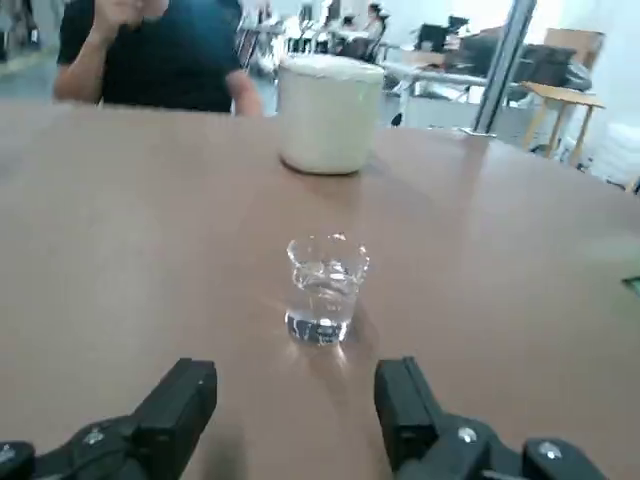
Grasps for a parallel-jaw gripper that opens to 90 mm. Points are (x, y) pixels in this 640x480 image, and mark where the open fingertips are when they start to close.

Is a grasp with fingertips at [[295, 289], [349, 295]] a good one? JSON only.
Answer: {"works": false, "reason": "too_narrow"}

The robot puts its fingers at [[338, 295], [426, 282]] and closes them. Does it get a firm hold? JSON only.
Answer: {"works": false, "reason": "finger_hits_object"}

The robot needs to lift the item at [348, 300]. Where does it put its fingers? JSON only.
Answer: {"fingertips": [[270, 278], [374, 299]]}

